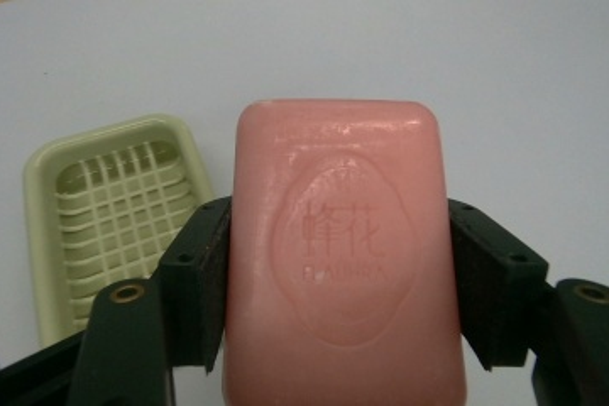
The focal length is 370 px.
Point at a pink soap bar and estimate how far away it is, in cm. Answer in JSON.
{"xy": [342, 337], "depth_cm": 7.4}
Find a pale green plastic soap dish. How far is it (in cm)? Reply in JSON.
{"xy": [119, 186], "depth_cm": 19.9}
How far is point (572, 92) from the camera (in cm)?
27.5
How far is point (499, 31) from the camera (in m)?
0.302
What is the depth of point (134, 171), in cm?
20.4
